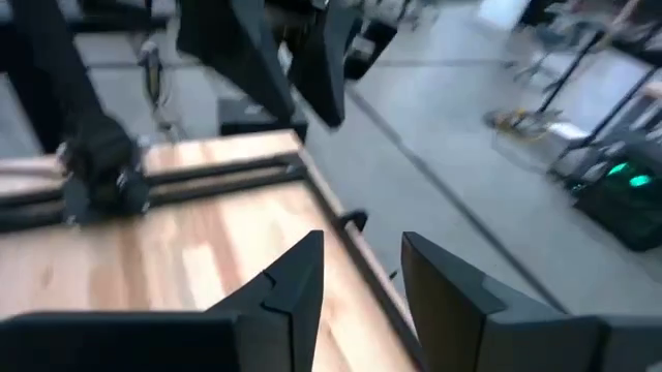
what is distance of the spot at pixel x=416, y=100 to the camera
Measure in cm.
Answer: 325.9cm
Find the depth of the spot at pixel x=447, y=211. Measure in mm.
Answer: 2171mm
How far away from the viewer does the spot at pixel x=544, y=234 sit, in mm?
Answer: 2237mm
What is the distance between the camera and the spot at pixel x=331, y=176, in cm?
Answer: 214.3cm
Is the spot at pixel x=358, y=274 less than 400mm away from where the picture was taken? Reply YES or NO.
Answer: NO
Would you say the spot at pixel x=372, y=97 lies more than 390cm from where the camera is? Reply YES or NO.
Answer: NO
